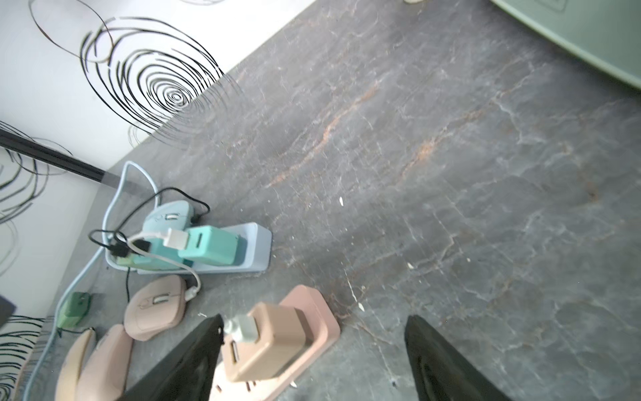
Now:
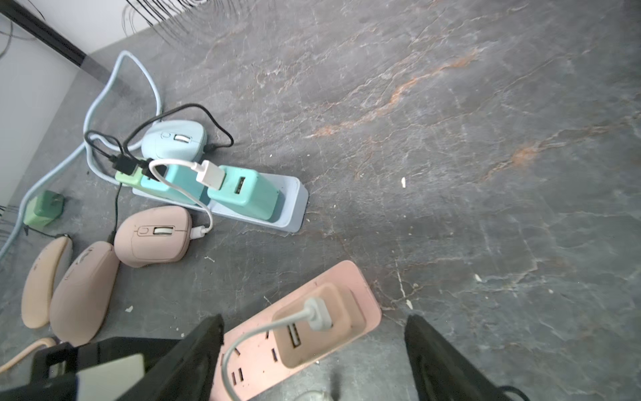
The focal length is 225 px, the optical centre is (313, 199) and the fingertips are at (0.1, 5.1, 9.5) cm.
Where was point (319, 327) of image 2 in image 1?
[241, 337]
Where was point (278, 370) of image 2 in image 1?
[253, 398]
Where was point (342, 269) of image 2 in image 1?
[295, 292]
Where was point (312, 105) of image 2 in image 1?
[267, 160]
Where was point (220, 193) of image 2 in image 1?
[186, 251]
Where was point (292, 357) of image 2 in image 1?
[233, 372]
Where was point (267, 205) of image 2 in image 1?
[228, 251]
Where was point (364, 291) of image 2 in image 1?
[311, 305]
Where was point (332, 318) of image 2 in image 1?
[258, 330]
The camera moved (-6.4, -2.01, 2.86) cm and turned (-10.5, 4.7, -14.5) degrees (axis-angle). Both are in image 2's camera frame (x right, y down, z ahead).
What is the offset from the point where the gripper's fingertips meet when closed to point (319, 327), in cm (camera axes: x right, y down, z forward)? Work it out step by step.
In image 1: (241, 337)
Lens distortion: small
Without the rotation = (241, 337) rotated by (10.5, -4.7, 14.5) degrees = (201, 267)
Shift in x = 201 - 319 = -118 px
Pixels from centre = 201 - 313 = -112 px
Depth = (focal length * move right - pixels from centre * move ahead) / shift = (225 * (-6.4) - (-112) * 2.86) / (-118) = (-1440 - (-320.32)) / (-118) = -1119.68 / (-118) = 9.5 cm
Right of the camera: about 0.3 cm
Down from the camera: about 5.0 cm
From the fingertips = (right, down, depth) - fingertips = (0.3, 5.0, 9.5) - (0.1, 5.1, 9.5) = (0.2, -0.1, 0.0) cm
Between the fingers? yes
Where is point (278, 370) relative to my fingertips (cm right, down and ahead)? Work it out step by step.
In image 1: (253, 398)
Lens distortion: small
Without the rotation = (253, 398) rotated by (10.5, -4.7, 14.5) degrees = (203, 319)
Shift in x = 203 - 278 = -75 px
Pixels from centre = 203 - 313 = -110 px
Depth = (focal length * move right - pixels from centre * move ahead) / shift = (225 * (-6.4) - (-110) * 2.86) / (-75) = (-1440 - (-314.6)) / (-75) = -1125.4 / (-75) = 15.0 cm
Right of the camera: about -2.3 cm
Down from the camera: about 10.7 cm
From the fingertips = (right, down, depth) - fingertips = (-2.3, 10.7, 15.0) - (0.1, 5.1, 9.5) = (-2.4, 5.6, 5.5) cm
Between the fingers? no
